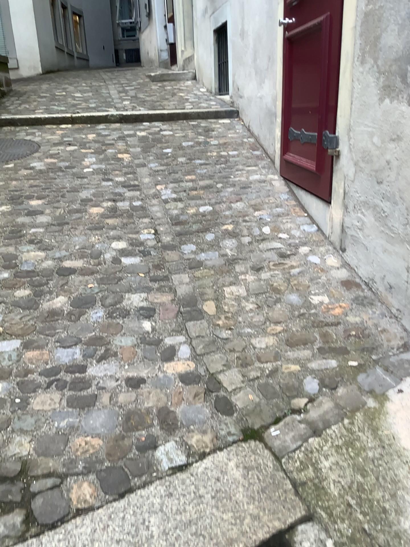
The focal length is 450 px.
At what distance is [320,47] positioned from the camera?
2.32 metres

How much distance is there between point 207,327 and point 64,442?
0.73 m

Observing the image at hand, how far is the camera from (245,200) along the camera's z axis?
2895mm

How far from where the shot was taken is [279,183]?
10.3 feet

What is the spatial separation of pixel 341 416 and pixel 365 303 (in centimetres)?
61

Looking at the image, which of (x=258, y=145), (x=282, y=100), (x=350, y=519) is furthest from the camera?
(x=258, y=145)

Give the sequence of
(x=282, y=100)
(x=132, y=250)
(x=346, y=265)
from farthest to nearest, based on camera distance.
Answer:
(x=282, y=100) > (x=132, y=250) > (x=346, y=265)

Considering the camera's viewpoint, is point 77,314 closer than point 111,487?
No

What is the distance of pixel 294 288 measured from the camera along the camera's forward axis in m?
2.06

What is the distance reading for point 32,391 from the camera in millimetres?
1576

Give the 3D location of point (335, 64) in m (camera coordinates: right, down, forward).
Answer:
(0.63, -0.98, 2.19)

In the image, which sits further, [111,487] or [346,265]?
[346,265]

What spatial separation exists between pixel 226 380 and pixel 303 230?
45.9 inches

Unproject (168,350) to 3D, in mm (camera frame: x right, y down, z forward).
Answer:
(-139, 326, 1785)

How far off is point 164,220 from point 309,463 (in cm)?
169

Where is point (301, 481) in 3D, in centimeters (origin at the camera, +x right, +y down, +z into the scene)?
(28, 61, 131)

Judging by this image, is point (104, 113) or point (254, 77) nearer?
point (254, 77)

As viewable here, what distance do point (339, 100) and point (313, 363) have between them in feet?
4.11

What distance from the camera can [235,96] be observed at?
4.74m

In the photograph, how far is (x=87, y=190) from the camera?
3066 millimetres

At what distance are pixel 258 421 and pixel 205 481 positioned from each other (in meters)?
0.28

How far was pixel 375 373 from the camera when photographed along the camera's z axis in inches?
63.5

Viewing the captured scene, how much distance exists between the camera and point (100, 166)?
3453 millimetres
